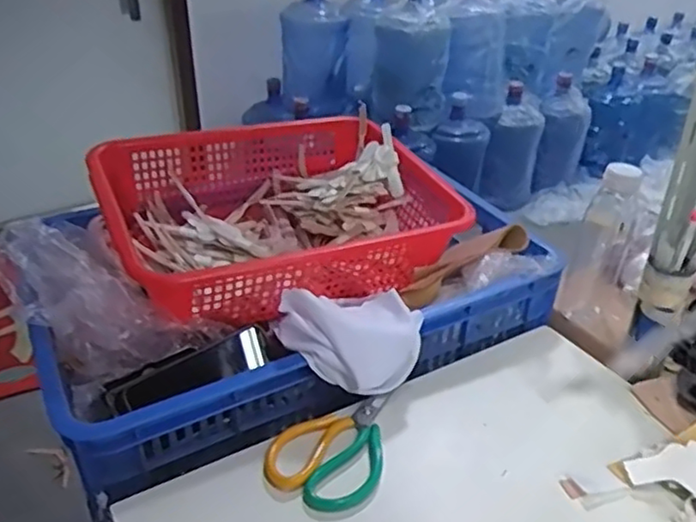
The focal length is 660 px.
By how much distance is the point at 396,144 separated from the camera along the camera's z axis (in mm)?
944

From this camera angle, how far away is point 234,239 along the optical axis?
2.706 feet

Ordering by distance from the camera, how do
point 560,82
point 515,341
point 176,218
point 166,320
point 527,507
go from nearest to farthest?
point 527,507 < point 166,320 < point 515,341 < point 176,218 < point 560,82

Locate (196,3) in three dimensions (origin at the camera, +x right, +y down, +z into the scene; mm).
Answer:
(-465, -794, 2022)

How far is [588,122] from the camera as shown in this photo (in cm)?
252.9

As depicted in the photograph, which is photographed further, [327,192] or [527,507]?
[327,192]

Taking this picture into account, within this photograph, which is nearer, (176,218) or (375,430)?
(375,430)

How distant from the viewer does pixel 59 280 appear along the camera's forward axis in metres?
0.663

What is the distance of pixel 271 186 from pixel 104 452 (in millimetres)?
473

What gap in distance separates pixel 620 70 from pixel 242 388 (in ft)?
8.214

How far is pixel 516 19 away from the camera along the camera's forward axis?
2287 mm

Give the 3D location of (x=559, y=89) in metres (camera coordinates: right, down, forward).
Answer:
(0.788, -0.637, 2.441)

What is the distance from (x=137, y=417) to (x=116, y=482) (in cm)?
7.7

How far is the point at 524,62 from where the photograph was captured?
2319mm

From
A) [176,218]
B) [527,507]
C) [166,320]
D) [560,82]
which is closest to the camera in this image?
[527,507]

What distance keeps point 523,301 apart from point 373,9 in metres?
1.776

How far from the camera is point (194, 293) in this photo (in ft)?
2.187

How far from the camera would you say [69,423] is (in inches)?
22.29

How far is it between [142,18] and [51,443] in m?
1.387

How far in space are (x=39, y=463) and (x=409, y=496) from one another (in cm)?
120.7

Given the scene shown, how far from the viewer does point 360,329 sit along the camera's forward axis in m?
0.644

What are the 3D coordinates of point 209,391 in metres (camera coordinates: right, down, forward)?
(-0.128, 0.121, 0.609)
